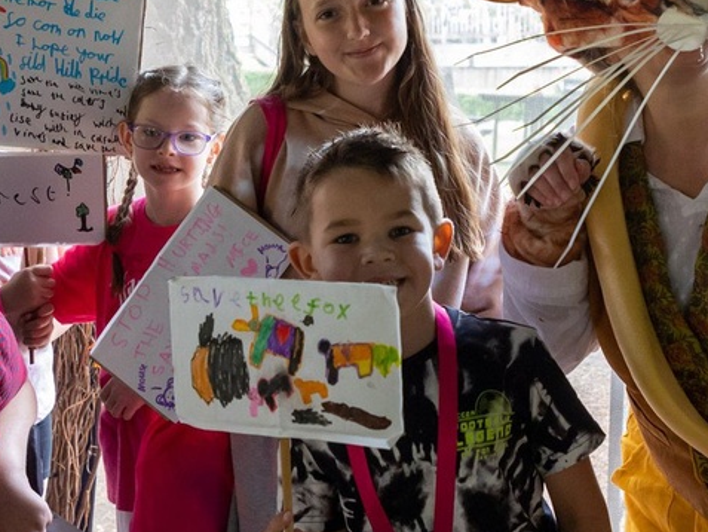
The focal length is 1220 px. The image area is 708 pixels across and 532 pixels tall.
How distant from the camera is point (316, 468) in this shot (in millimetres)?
1587

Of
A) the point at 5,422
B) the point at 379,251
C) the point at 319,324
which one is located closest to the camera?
the point at 319,324

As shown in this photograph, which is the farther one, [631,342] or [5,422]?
[5,422]

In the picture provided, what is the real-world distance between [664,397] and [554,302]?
200mm

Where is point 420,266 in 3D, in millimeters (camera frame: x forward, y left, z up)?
(1518, -84, -1)

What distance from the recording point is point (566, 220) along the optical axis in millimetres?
1557

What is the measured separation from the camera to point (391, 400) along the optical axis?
1.22m

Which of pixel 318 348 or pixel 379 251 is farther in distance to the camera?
pixel 379 251

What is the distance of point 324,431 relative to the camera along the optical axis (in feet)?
4.11

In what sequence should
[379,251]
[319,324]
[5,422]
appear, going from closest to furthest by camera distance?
1. [319,324]
2. [379,251]
3. [5,422]

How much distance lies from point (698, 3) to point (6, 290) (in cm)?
146

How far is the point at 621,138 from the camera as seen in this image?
5.22 feet

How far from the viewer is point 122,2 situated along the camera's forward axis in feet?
7.07

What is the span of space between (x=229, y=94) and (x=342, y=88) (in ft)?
5.36

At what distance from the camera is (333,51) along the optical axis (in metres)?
1.94

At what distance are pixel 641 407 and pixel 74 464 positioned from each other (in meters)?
1.81

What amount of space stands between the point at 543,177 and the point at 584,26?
0.20 metres

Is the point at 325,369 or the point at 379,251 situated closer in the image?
the point at 325,369

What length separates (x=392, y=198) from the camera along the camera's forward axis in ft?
4.96

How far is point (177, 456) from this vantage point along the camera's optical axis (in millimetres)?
2127

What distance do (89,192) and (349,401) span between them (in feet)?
3.68

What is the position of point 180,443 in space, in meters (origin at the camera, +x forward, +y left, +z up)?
(2.13, 0.30, -0.31)

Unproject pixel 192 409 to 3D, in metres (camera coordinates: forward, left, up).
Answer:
(1.32, 0.17, -0.15)
